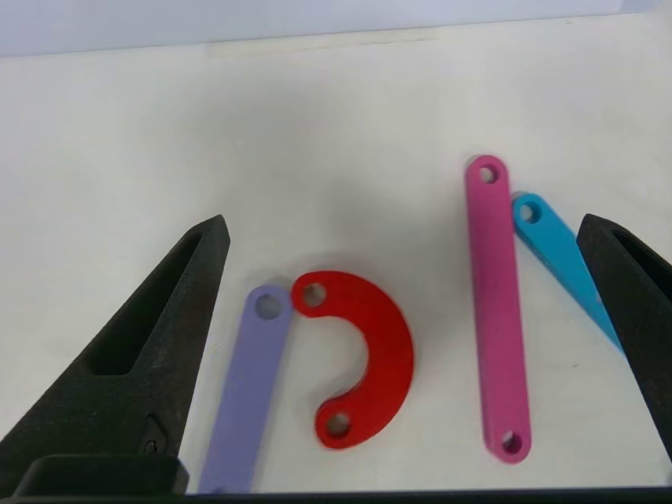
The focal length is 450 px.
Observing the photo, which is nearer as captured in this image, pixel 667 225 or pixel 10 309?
pixel 10 309

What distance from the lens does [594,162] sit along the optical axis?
0.207 m

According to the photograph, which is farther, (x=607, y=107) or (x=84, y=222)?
(x=607, y=107)

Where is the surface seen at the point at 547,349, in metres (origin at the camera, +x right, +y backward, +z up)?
(0.093, -0.192, -0.043)

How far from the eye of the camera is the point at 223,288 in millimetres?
182

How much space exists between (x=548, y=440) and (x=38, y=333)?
0.207m

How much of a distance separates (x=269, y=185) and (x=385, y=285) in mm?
64

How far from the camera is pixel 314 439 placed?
0.583 ft

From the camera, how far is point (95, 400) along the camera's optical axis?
7.2 centimetres

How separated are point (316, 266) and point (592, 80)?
16.6 centimetres

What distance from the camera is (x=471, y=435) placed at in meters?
0.184

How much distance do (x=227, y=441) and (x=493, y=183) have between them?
0.150 metres

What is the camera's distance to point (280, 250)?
18.6 cm

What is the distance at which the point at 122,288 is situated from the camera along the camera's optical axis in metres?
0.179

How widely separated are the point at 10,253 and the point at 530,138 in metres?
0.221

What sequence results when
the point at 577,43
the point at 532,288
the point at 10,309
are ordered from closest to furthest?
the point at 10,309
the point at 532,288
the point at 577,43

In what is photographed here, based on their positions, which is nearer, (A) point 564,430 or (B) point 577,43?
(A) point 564,430

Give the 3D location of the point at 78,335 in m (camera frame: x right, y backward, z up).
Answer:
(-0.095, -0.175, -0.031)

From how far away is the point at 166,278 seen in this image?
0.098 m

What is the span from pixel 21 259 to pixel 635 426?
0.862 ft

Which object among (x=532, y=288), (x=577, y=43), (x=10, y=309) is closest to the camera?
(x=10, y=309)

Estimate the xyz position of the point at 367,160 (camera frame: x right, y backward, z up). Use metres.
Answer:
(0.014, -0.196, 0.040)

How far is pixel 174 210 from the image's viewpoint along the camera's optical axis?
0.185 m
